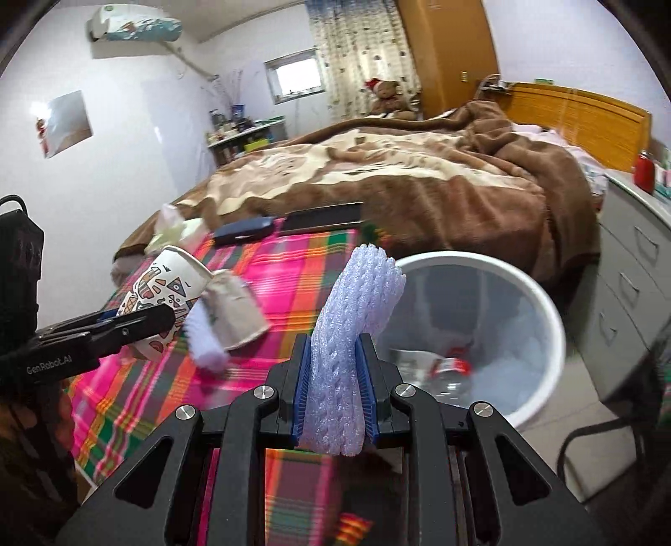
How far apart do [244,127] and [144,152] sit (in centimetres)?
114.2

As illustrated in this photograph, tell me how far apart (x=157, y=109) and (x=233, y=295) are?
2.302 meters

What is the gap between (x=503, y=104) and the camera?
3.803 feet

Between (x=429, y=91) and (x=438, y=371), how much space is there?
232.9 centimetres

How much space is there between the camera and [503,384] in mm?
245

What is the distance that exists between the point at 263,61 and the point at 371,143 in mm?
2052

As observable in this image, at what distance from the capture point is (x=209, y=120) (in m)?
2.187

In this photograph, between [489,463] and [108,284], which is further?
[108,284]

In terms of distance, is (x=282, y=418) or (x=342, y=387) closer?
(x=282, y=418)

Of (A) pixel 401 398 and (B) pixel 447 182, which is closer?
(A) pixel 401 398

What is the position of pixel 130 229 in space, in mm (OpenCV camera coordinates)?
(-1378, -340, 1390)

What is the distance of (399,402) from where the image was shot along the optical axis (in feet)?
0.234

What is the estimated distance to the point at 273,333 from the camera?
290 mm

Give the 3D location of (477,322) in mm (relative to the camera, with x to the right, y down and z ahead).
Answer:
(218, 63, 330)

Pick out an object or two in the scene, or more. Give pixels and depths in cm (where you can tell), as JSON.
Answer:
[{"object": "foam net sleeve", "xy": [348, 357]}, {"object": "white bin", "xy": [541, 303], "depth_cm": 21.7}]

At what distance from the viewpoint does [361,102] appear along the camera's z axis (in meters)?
2.164

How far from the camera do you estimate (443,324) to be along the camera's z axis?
1.214 feet

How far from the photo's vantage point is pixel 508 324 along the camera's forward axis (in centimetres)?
27.6
